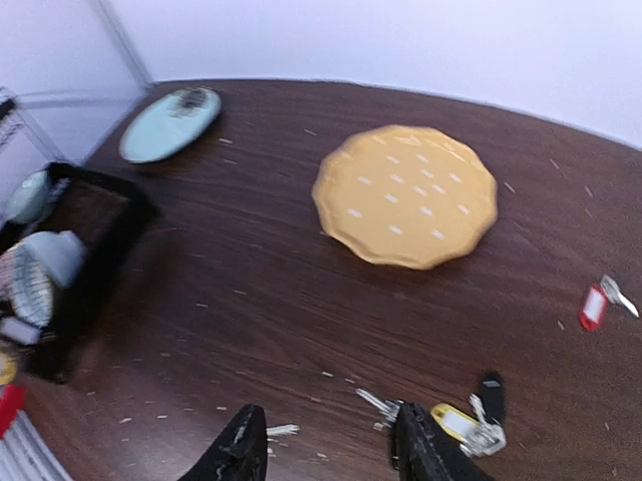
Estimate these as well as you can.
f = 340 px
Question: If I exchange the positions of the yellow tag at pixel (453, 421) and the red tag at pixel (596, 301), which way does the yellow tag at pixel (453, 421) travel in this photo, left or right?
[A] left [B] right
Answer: B

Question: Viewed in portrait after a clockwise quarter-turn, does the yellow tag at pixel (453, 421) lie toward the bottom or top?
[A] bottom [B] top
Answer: A

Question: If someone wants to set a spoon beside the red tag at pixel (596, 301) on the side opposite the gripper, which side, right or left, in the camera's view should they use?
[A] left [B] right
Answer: B

